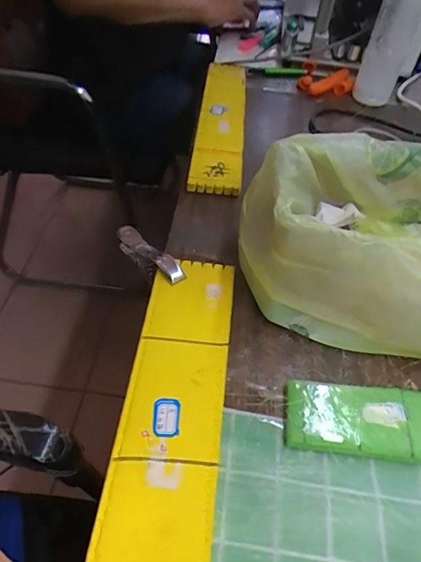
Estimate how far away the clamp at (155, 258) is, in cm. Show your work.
Edges: (119, 228), (178, 282)
Real span ≈ 9.0 cm
Span in pixels = √((178 - 119)² + (282 - 228)²) = 80 px
Focal length ≈ 420 px
Distance from the camera = focal length · real span / span in pixels = 420 · 9.0 / 80 = 47.2 cm
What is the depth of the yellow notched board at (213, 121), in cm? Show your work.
Edges: (228, 64), (213, 194)
Real span ≈ 20.4 cm
Span in pixels = √((228 - 213)² + (194 - 64)²) = 131 px
Distance from the camera = focal length · real span / span in pixels = 420 · 20.4 / 131 = 65.4 cm
